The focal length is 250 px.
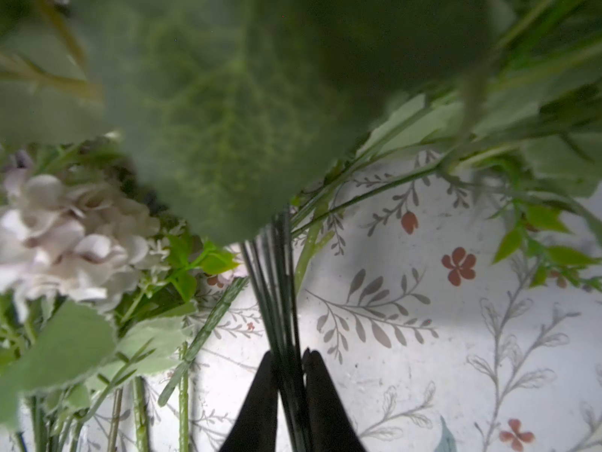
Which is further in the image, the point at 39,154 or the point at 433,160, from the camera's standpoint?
the point at 433,160

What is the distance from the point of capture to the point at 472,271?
0.129 meters

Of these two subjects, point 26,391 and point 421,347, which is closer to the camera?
point 26,391

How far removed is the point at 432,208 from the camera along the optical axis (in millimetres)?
131

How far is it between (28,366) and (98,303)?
0.76 inches

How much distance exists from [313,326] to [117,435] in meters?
0.134

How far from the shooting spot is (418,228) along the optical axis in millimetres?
132

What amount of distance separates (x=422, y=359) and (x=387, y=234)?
0.203 feet

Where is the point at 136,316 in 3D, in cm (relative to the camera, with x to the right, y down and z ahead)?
(-5.8, 3.0, 8.8)

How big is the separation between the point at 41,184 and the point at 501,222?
178mm

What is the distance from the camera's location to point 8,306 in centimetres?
7.2

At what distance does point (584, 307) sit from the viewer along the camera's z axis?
4.88 inches

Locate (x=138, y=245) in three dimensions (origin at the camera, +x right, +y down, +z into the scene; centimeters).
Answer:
(-4.9, 0.5, 7.4)

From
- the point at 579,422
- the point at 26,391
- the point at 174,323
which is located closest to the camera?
the point at 26,391

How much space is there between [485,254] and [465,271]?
12 mm

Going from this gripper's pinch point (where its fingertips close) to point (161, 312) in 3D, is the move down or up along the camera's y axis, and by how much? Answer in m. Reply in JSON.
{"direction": "up", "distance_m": 0.019}

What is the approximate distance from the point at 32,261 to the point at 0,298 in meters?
0.025

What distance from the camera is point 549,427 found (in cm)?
12.6

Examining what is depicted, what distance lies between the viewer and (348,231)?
135 millimetres

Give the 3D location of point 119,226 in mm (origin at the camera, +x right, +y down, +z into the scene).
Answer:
(-53, 0, 72)

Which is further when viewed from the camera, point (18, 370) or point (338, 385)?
point (338, 385)

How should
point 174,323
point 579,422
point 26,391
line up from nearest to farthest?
point 26,391
point 174,323
point 579,422

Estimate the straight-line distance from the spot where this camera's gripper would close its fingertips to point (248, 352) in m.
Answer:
0.055

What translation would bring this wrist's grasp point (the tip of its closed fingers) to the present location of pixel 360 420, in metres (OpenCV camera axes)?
(0.035, 0.047, 0.040)

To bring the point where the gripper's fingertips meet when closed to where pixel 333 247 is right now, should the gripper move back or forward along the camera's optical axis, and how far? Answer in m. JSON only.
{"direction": "forward", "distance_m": 0.041}

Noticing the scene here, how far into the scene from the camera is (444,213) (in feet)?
0.428

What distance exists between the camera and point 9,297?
71mm
